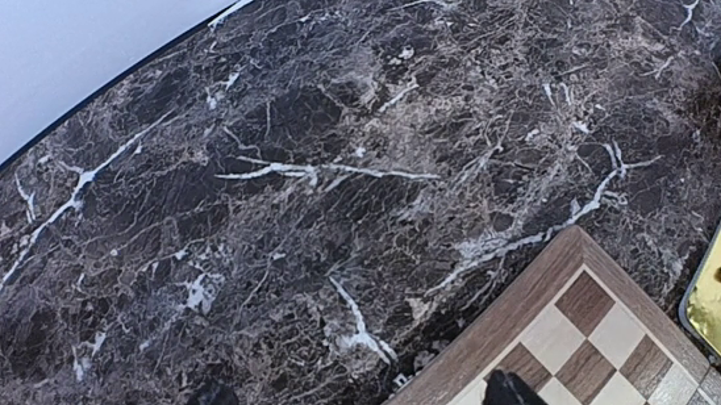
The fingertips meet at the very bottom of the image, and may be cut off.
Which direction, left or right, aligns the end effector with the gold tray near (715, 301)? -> right
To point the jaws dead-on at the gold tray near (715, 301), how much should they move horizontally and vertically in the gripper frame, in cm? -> right 26.6 cm / down 10.9 cm
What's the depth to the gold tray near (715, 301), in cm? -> 24.9 cm
